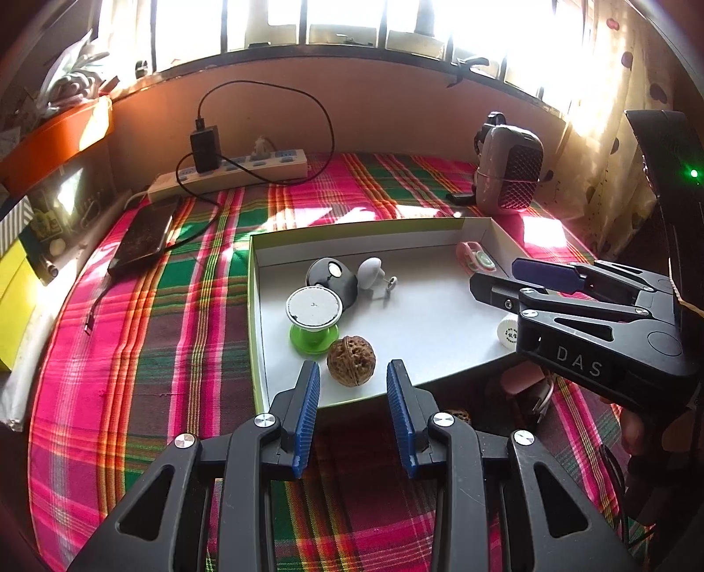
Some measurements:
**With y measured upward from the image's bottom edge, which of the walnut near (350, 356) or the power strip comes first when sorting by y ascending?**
The walnut

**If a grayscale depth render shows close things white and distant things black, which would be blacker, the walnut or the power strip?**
The power strip

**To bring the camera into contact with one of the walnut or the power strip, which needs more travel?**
The power strip

